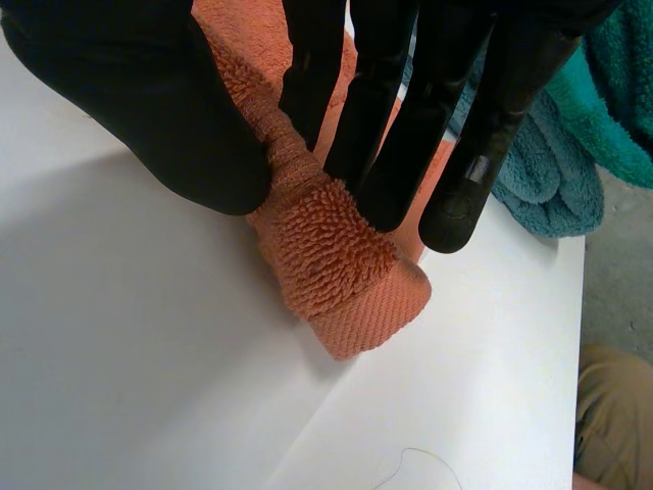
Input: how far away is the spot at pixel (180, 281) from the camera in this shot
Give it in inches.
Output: Seen from the camera, the spot at pixel (180, 281) lies at a depth of 5 in.
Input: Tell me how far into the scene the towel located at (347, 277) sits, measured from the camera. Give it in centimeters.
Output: The towel located at (347, 277) appears at a camera distance of 12 cm.
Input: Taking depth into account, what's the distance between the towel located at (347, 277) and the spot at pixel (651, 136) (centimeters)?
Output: The distance separating the towel located at (347, 277) and the spot at pixel (651, 136) is roughly 22 cm.
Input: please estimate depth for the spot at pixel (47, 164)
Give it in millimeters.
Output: From where the picture was taken, the spot at pixel (47, 164) is about 123 mm away.
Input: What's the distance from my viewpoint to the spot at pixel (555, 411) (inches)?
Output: In this image, the depth of the spot at pixel (555, 411) is roughly 9 in.
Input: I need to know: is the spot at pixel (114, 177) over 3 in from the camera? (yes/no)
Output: Yes
